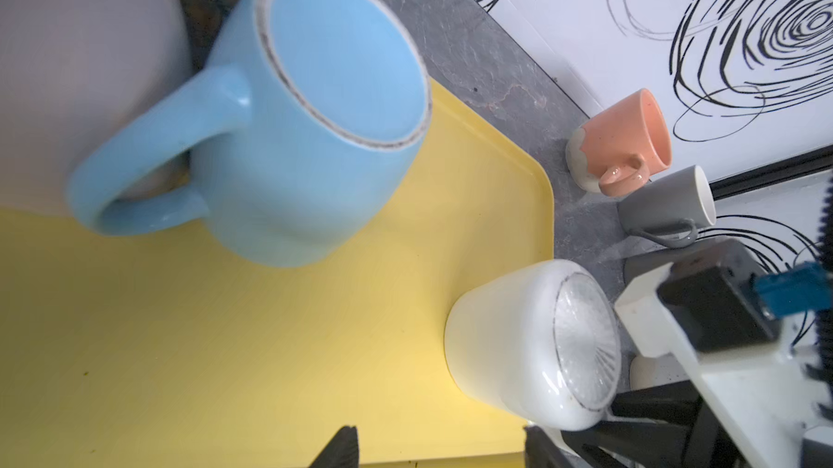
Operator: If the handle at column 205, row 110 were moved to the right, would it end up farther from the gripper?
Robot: no
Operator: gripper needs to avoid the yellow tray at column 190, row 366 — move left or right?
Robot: right
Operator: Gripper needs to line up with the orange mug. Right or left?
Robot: right
